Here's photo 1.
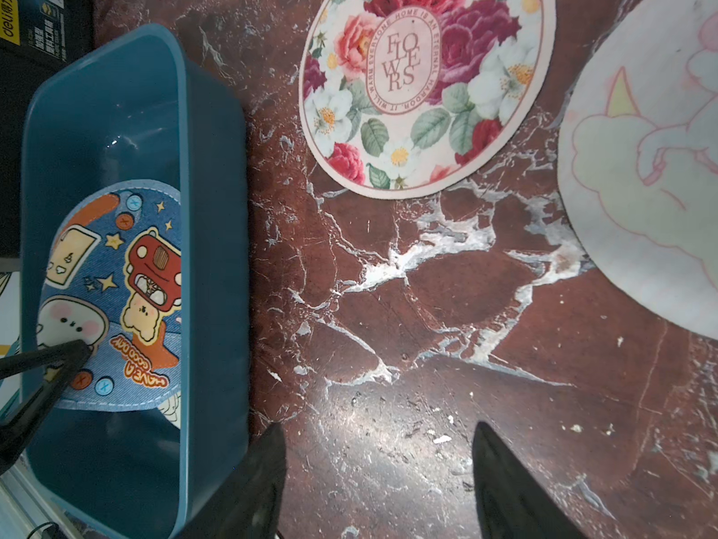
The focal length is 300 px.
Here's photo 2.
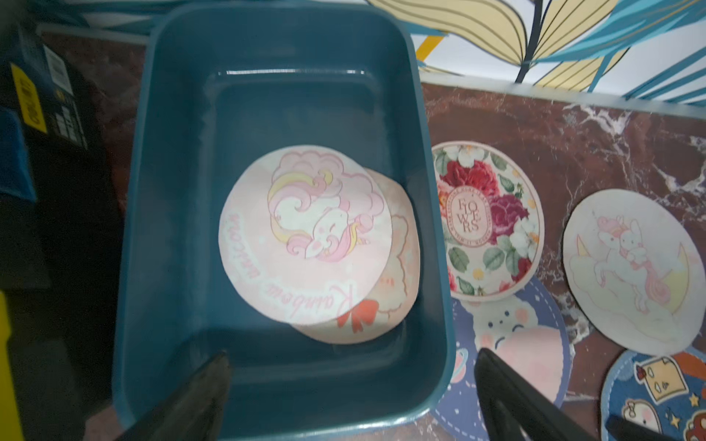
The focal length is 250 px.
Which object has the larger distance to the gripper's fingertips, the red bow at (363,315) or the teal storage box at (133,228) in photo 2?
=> teal storage box
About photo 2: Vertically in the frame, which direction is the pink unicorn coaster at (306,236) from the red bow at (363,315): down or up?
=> up
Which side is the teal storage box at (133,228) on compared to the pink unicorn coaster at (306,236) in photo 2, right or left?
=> left
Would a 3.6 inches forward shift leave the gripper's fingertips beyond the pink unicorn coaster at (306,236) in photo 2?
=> No.
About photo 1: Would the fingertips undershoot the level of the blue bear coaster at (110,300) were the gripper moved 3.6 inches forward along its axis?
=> Yes.
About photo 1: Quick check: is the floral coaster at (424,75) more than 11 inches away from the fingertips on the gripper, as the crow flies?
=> No.
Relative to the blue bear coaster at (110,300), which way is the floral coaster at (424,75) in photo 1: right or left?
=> right
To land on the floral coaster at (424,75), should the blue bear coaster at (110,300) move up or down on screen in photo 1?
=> up
